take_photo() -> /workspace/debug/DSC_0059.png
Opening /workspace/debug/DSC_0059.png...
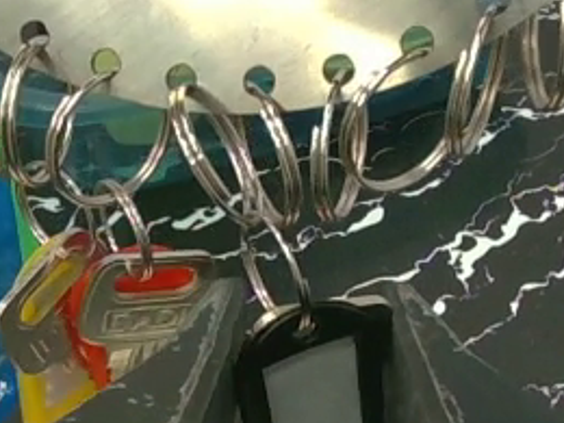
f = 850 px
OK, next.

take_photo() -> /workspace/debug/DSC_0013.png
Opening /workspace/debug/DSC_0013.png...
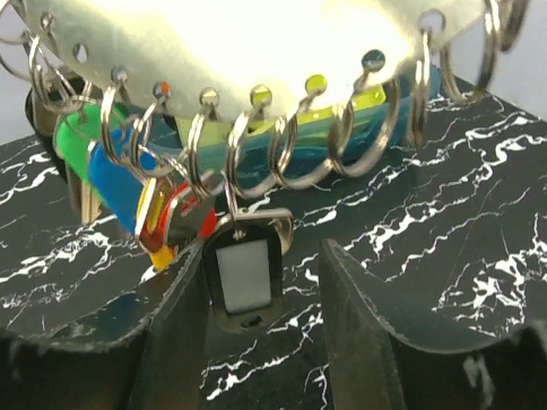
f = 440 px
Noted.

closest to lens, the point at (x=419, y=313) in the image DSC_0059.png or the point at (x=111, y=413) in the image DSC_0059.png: The point at (x=111, y=413) in the image DSC_0059.png
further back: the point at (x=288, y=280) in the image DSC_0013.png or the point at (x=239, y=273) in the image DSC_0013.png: The point at (x=288, y=280) in the image DSC_0013.png
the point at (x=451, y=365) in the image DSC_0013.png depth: 44mm
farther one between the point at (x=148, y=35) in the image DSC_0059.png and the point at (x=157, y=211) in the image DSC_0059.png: The point at (x=157, y=211) in the image DSC_0059.png
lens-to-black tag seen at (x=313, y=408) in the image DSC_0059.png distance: 131mm
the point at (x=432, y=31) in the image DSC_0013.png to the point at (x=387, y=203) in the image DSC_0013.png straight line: 407mm
